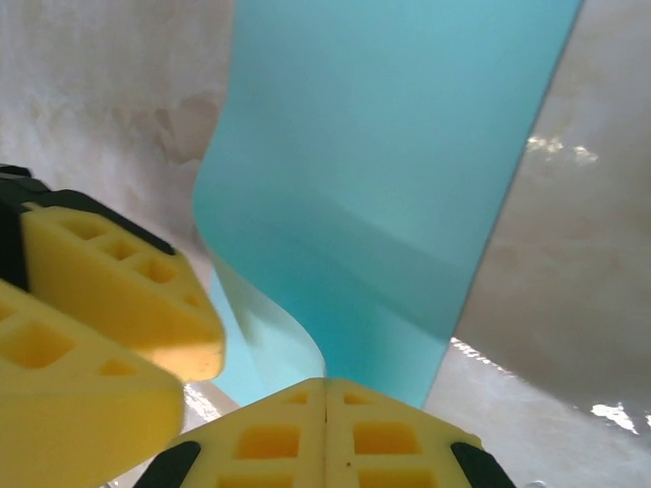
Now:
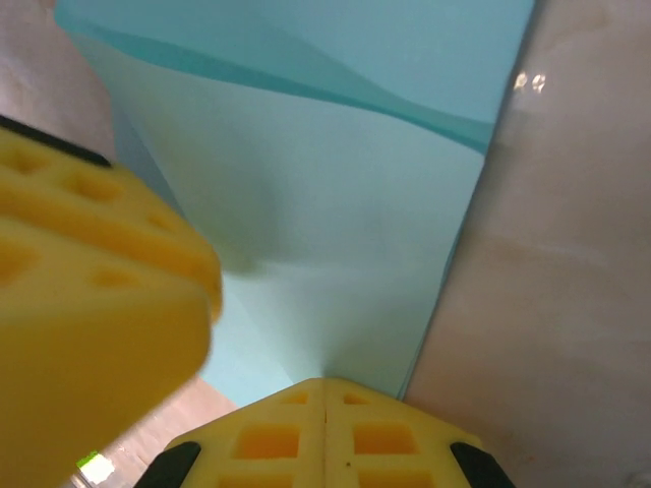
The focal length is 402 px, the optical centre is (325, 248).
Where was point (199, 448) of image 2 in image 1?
on the gripper
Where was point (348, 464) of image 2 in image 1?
on the gripper
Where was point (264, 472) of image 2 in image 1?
on the gripper
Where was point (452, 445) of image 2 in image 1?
on the gripper
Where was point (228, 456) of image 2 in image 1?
on the gripper
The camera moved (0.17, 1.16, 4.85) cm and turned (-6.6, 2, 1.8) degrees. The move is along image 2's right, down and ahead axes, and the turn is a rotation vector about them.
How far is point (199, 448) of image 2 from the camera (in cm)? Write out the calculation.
Match in image 1: it moves with the camera, so can't triangulate
Estimated depth: about 6.2 cm
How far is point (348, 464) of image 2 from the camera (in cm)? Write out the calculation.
Match in image 1: it moves with the camera, so can't triangulate
Estimated depth: about 5.8 cm
